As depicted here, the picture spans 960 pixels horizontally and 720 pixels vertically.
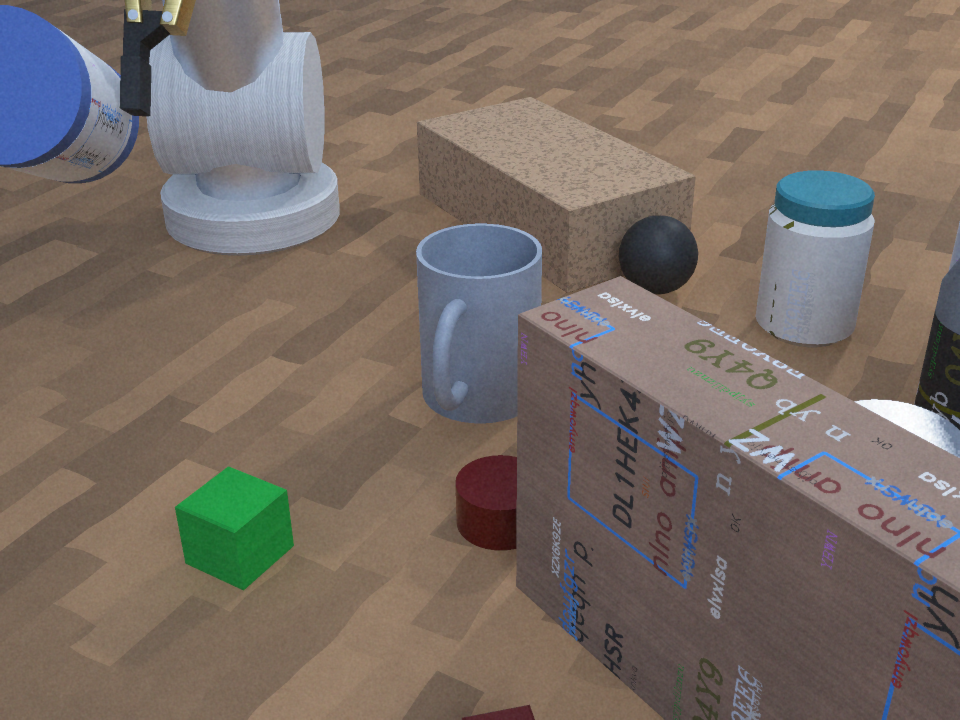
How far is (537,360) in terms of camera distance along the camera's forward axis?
1.616ft

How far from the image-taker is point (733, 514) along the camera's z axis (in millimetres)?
419

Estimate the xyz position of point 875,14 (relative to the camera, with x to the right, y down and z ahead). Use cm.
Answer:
(51.1, -44.6, 148.6)

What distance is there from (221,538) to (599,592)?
0.187 metres

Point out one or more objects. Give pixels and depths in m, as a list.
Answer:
- ball (658, 254): 0.802 m
- mug (474, 317): 0.661 m

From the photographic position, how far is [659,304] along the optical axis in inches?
19.63

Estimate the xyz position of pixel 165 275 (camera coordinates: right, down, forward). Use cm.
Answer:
(-23.9, -6.4, 87.3)

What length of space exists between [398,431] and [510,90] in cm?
64.6

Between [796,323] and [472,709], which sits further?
[796,323]

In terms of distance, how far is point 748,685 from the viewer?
444 millimetres

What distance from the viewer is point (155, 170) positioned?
3.462 ft

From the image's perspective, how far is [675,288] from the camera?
0.821 m

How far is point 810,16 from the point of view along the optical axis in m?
1.481

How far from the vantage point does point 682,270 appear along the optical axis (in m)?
0.808

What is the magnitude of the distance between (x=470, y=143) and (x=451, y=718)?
531mm

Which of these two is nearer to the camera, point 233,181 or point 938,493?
point 938,493

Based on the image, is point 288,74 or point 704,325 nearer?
point 704,325

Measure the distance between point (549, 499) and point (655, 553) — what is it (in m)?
0.069
